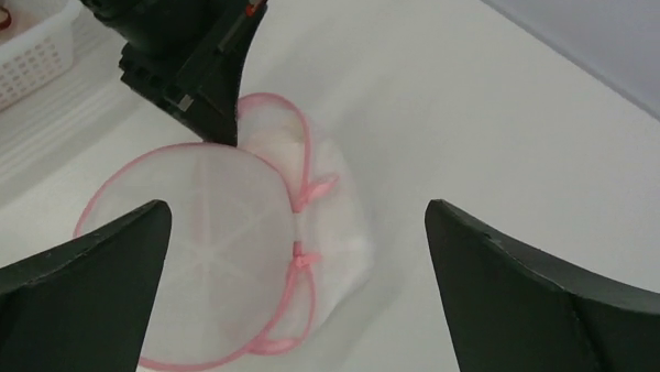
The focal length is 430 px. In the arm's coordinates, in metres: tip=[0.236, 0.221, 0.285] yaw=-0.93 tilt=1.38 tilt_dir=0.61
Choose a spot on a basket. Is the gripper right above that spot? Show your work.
Basket: at (8, 73)
Going straight down, the gripper lands at: (262, 303)
Error right in the image ~ -0.239 m
Error up in the image ~ 0.193 m
Image right, in the arm's axes = (cos(yaw), sin(yaw)) = (cos(-0.93), sin(-0.93)) = (0.598, -0.802)
Image up, in the arm's axes = (-sin(yaw), cos(yaw)) = (0.802, 0.598)
Move = error right * image right + error up * image up = -0.239 * (0.598, -0.802) + 0.193 * (0.802, 0.598) = (0.012, 0.307) m
Target = tip + move = (0.236, 0.221) + (0.012, 0.307) = (0.248, 0.528) m
Distance to move = sqrt(0.012**2 + 0.307**2) = 0.307 m
Lined up (within 0.02 m)? 0.307 >= 0.02, so no
